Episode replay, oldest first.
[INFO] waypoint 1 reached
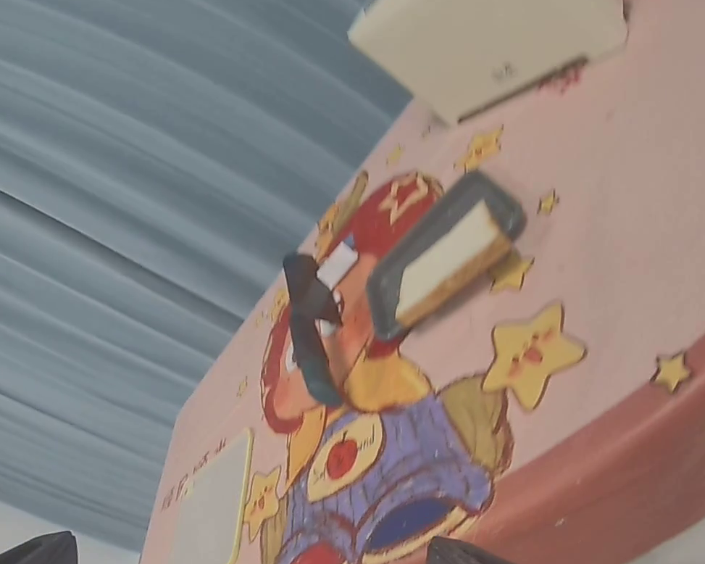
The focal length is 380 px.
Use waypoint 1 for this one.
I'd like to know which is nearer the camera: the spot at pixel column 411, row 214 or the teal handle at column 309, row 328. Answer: the teal handle at column 309, row 328
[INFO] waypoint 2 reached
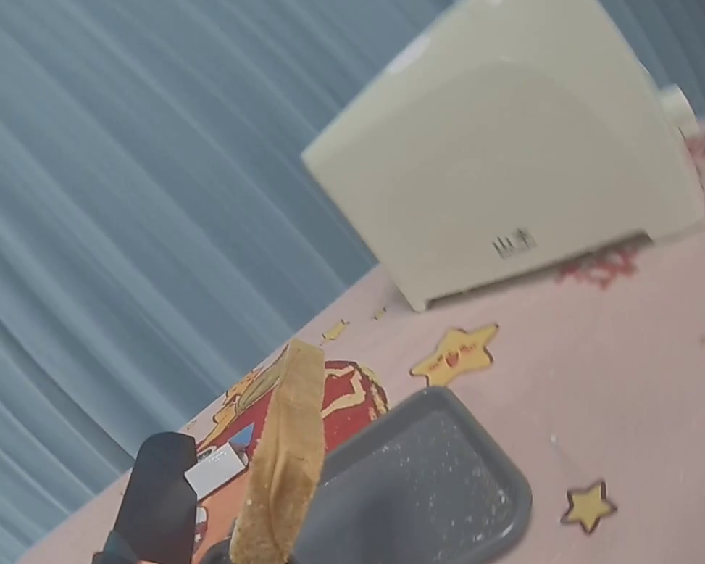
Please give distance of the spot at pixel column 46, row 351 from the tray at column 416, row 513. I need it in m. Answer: 1.159 m
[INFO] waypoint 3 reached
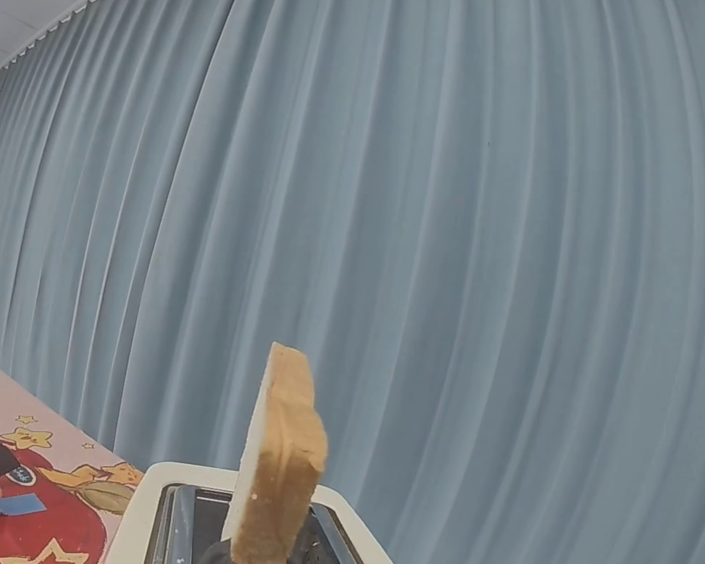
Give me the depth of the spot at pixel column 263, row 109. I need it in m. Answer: 1.120 m
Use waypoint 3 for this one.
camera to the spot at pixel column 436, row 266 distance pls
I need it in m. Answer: 0.870 m
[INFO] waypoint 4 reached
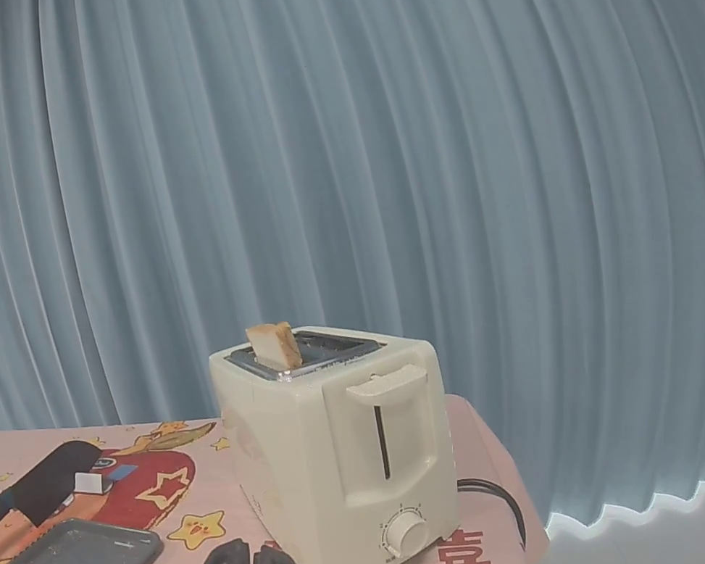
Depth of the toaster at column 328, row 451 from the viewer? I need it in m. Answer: 0.208 m
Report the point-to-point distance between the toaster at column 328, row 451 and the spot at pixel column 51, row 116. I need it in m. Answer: 1.519 m
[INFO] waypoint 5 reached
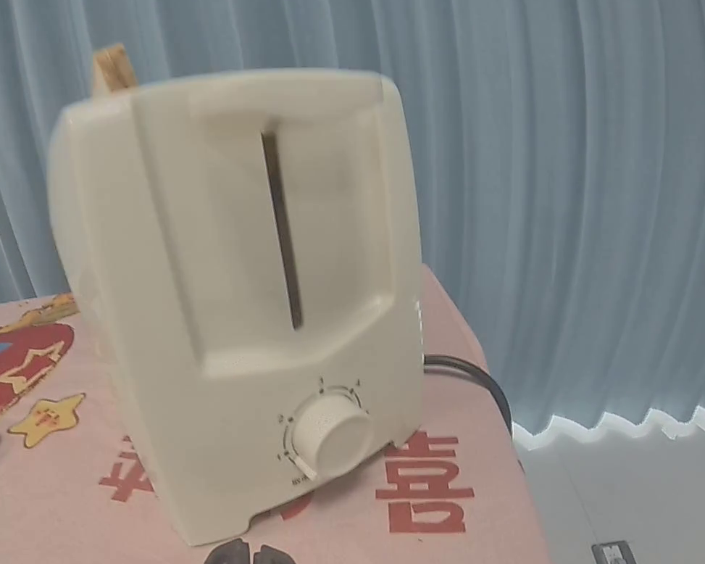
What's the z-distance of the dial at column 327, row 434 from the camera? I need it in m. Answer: 0.123 m
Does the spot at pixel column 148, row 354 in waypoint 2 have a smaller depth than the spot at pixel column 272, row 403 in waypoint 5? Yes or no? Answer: no
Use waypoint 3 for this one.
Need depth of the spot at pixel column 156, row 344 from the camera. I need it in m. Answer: 1.060 m
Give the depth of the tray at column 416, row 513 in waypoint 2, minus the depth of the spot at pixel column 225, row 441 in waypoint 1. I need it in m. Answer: -0.371 m
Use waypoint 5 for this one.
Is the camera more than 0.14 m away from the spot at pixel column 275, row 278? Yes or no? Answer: no
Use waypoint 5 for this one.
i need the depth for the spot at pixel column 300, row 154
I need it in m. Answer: 0.110 m
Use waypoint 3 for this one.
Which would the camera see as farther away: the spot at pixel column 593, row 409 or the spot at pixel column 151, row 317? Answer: the spot at pixel column 151, row 317
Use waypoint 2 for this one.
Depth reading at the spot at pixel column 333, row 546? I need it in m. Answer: 0.149 m
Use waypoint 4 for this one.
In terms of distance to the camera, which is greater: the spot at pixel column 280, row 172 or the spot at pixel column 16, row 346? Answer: the spot at pixel column 16, row 346
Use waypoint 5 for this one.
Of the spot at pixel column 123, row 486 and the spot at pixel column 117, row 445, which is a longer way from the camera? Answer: the spot at pixel column 117, row 445
